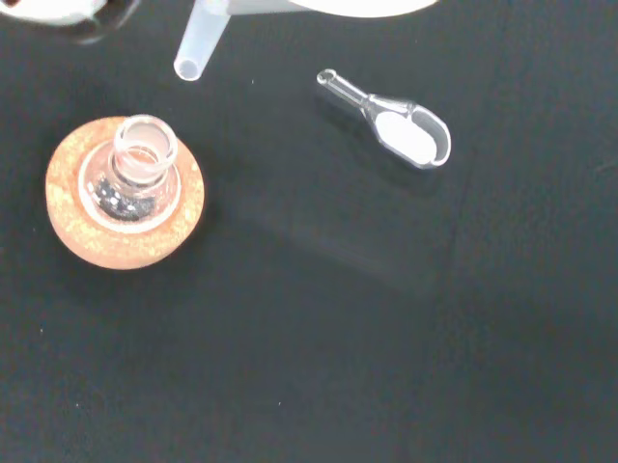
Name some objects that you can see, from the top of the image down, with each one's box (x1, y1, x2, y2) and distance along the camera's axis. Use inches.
1. glass weighing funnel: [317, 69, 451, 170]; 16.5 in
2. white powder: [376, 112, 437, 165]; 16.4 in
3. clear glass flask: [78, 115, 182, 233]; 11.0 in

